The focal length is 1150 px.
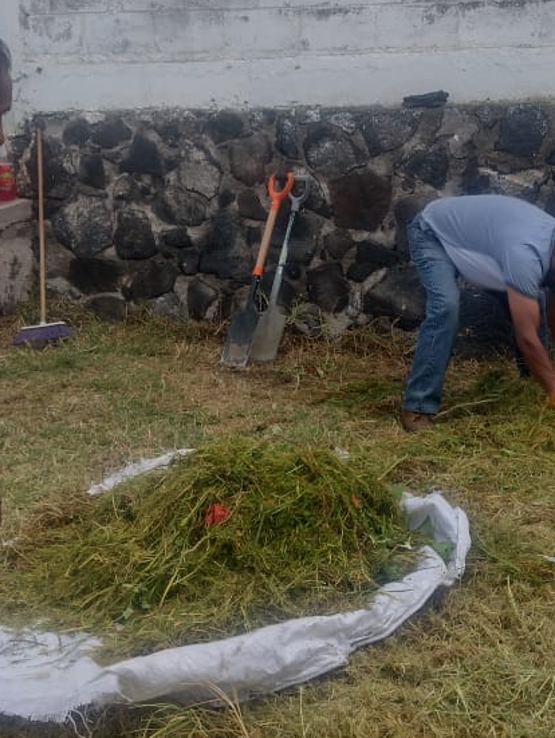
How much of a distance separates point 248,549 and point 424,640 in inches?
20.4

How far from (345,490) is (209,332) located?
10.3ft

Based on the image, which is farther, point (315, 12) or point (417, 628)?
point (315, 12)

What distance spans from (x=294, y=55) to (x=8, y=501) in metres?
3.08

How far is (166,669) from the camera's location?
2.56 m

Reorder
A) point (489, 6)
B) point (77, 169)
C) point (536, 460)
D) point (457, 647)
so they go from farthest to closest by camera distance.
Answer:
point (77, 169) → point (489, 6) → point (536, 460) → point (457, 647)

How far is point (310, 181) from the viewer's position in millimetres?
5994

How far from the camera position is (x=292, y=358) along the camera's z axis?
5.91 metres

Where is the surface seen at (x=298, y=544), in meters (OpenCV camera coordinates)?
(0.06, 0.46, 3.03)

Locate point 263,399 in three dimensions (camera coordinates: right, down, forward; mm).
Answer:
(-60, 142, 5258)

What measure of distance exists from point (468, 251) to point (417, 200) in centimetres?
96

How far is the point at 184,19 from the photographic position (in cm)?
617

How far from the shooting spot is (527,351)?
174 inches

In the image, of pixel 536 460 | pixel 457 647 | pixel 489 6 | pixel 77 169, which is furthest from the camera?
pixel 77 169

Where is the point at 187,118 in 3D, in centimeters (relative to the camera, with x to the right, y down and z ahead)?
(-47, -133, 624)

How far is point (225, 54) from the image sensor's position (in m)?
6.12

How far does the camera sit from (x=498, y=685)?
8.55 feet

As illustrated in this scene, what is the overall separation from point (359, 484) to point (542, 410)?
1459 millimetres

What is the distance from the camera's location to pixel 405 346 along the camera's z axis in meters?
5.85

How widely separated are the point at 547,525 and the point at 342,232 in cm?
274

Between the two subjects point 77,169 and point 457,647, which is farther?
point 77,169

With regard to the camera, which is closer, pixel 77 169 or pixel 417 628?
pixel 417 628

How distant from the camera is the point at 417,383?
189 inches
